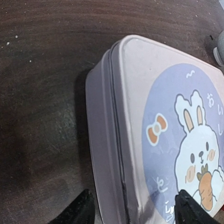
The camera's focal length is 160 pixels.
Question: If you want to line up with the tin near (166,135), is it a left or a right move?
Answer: right

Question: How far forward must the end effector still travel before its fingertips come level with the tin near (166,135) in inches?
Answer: 1.3 inches

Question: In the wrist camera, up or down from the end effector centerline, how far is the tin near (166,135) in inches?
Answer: up 1.1 inches

